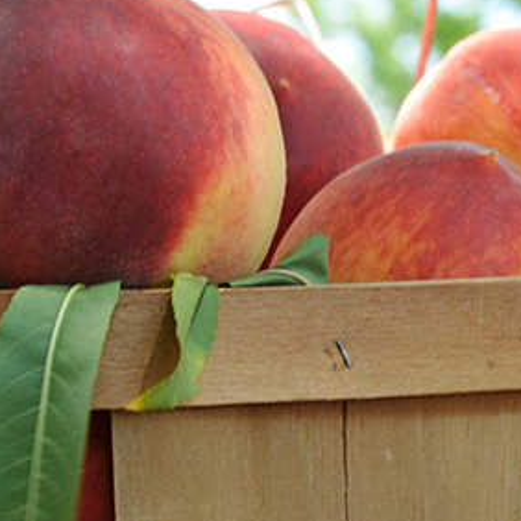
How far away from the viewer does point <82, 61> sit? Give it in m. Answer: 0.264
What's the camera's distance to the green leaf at <191, 342>? Give it in m. Answer: 0.251
What's the distance to the large peach at <93, 133> from the camera position? Give it in m. Answer: 0.263
What's the length of the vector from the large peach at <93, 133> to the green leaf at <191, 342>? Give it in m. Answer: 0.050
